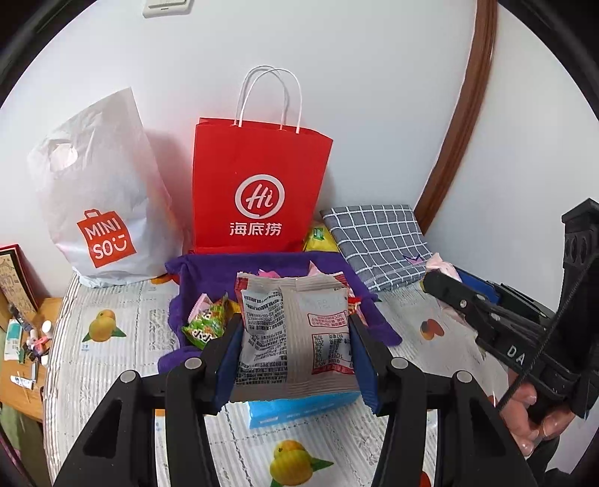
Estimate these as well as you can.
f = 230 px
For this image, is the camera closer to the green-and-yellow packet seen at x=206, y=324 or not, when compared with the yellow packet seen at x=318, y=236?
yep
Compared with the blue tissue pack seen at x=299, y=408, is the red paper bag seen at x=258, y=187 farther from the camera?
yep
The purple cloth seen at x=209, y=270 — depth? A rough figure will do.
around 41 cm
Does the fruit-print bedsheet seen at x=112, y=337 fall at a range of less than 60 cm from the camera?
yep
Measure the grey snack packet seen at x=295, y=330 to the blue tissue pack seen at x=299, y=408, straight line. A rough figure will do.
around 18 cm
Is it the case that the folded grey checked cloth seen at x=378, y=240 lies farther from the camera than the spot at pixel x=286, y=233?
yep
